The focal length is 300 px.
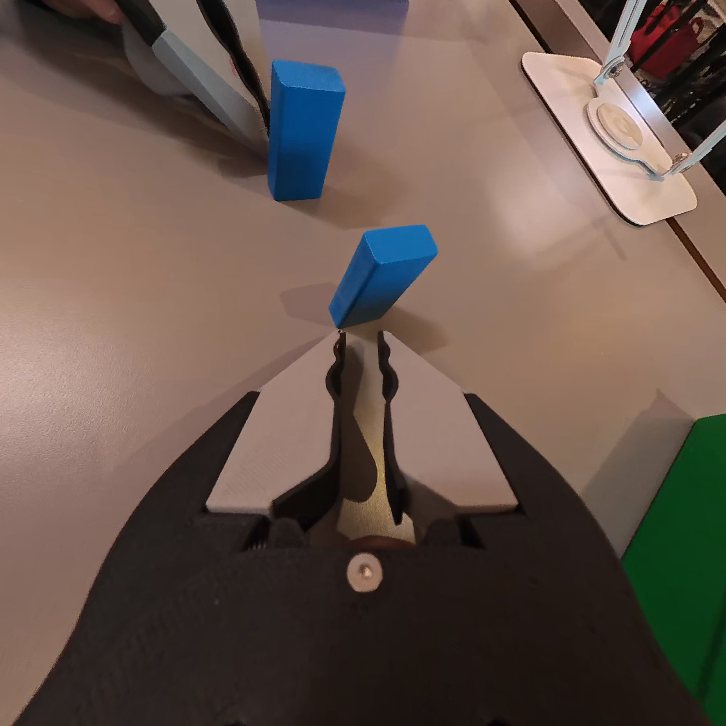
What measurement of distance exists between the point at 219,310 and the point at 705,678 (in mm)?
246

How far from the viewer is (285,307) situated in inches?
6.32

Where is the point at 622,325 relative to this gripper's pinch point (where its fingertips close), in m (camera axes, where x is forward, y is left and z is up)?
(0.094, -0.211, 0.016)

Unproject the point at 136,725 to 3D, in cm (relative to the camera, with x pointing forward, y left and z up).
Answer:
(3.6, 2.7, -4.3)

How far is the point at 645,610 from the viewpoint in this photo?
147 mm

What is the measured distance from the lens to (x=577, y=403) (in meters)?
0.205

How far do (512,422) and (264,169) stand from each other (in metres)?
0.213

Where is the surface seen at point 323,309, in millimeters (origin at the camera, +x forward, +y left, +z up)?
(167, 22, 29)

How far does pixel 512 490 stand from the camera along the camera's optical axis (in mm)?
67

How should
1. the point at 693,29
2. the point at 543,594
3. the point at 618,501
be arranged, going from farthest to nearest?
the point at 693,29, the point at 618,501, the point at 543,594

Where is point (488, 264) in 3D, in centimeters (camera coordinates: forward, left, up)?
(21.9, -9.0, 7.1)

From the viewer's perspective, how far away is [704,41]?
2055 millimetres

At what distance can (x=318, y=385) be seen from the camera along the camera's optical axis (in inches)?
3.85

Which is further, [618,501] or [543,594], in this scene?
[618,501]

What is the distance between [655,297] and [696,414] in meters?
0.105

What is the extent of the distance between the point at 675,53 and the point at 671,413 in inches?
137.10

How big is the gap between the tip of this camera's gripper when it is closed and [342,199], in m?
0.100

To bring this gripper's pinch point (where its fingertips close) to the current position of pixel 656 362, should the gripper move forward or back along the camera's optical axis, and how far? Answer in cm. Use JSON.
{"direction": "forward", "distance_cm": 9.3}

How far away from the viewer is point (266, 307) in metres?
0.157

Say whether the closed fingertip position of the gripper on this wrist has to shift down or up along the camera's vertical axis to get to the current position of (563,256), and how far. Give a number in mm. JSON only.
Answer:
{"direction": "up", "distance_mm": 73}

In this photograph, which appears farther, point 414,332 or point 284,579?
point 414,332

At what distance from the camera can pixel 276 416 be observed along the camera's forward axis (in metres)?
0.086

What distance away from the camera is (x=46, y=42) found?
0.532 ft

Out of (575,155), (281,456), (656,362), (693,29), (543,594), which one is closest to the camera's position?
(543,594)

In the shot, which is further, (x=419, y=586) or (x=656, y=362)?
(x=656, y=362)

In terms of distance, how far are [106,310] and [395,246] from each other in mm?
128

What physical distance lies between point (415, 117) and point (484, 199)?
86mm
